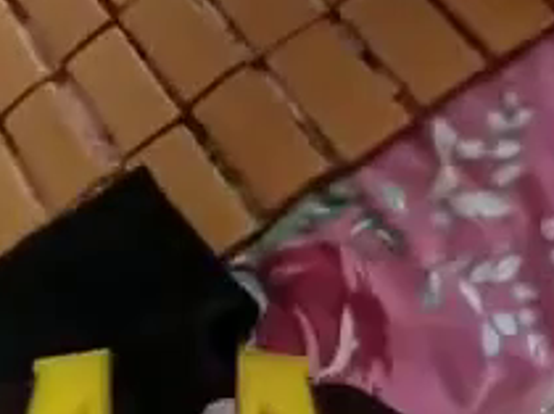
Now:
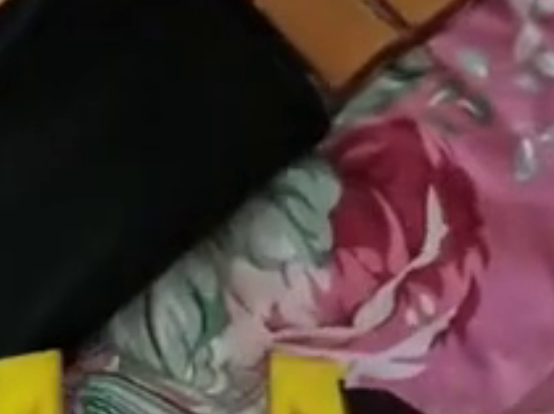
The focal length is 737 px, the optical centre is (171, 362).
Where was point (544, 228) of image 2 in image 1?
[441, 344]
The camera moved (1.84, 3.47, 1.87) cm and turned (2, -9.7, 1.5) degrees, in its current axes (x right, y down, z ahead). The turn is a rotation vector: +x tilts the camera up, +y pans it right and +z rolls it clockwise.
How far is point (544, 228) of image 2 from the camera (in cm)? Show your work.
In image 1: (441, 344)
Lens distortion: too large to triangulate
Depth ≈ 18.0 cm
